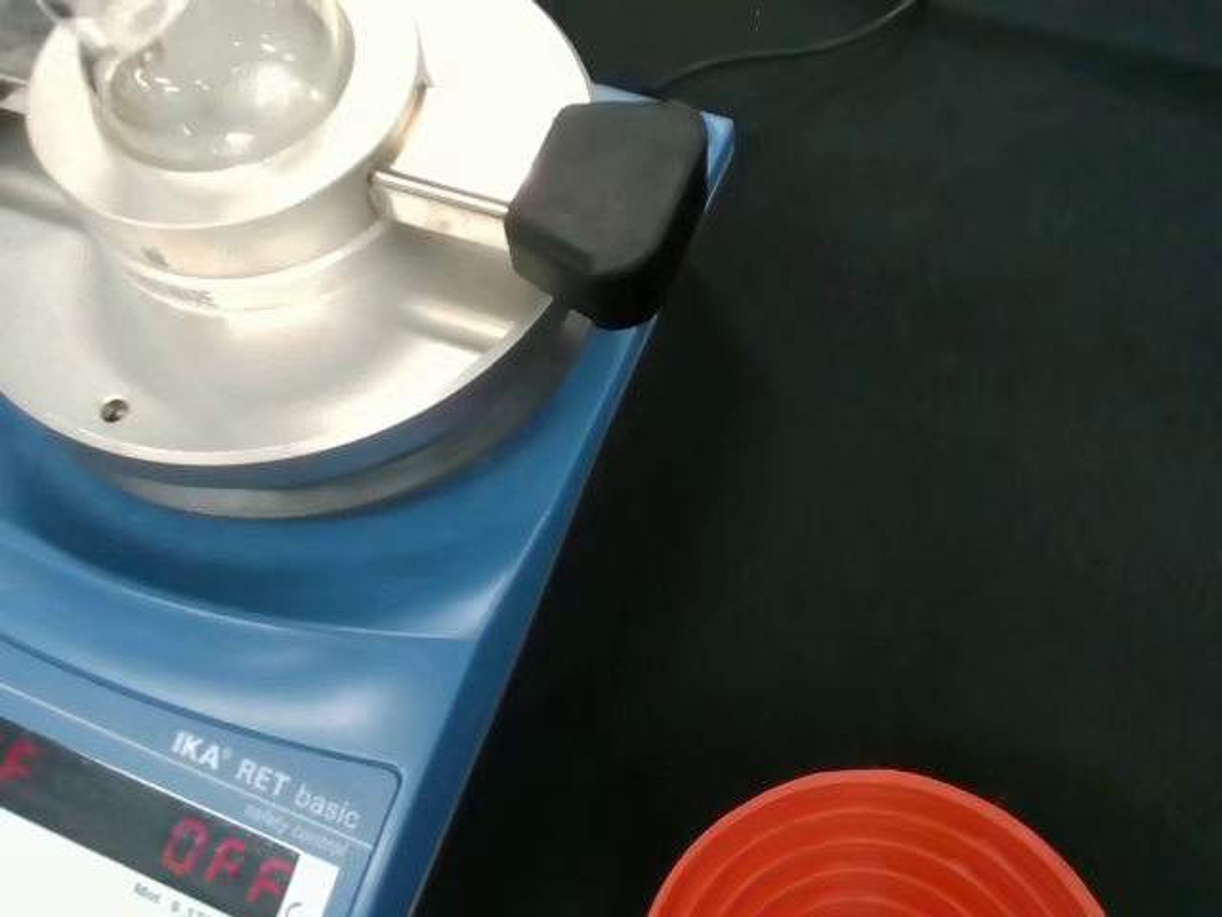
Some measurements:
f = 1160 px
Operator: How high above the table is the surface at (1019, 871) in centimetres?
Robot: 4.4
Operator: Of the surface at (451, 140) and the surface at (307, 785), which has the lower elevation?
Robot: surface at (307, 785)
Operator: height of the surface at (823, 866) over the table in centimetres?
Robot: 3.3
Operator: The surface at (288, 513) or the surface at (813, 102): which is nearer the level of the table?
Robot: surface at (813, 102)
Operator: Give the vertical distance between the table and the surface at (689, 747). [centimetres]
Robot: 0.0
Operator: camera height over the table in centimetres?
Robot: 28.6
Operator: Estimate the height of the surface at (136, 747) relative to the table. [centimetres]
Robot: 5.4
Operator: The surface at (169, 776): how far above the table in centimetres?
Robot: 5.3
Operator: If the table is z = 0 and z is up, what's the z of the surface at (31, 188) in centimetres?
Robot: 9.5
